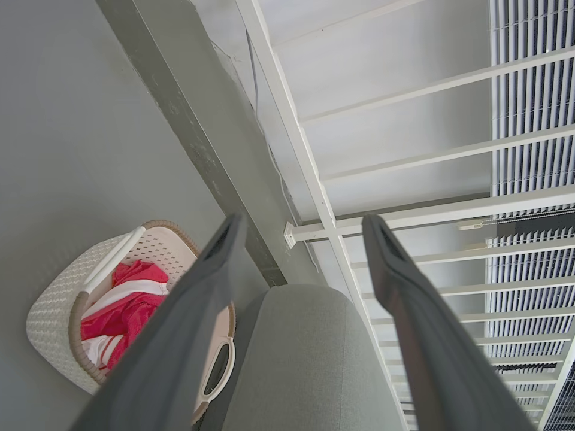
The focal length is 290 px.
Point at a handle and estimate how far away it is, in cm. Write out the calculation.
Position in the image: (117, 253)
Endpoints: (83, 290), (142, 227)
Span in pixels = √((142 - 83)² + (290 - 227)²) = 86 px
Actual span ≈ 10.2 cm
Distance = focal length × actual span / span in pixels = 290 × 10.2 / 86 = 34.4 cm
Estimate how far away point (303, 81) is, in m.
0.948
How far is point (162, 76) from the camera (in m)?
0.617
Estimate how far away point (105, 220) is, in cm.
50.3
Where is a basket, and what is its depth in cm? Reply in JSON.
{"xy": [157, 244], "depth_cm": 48.6}
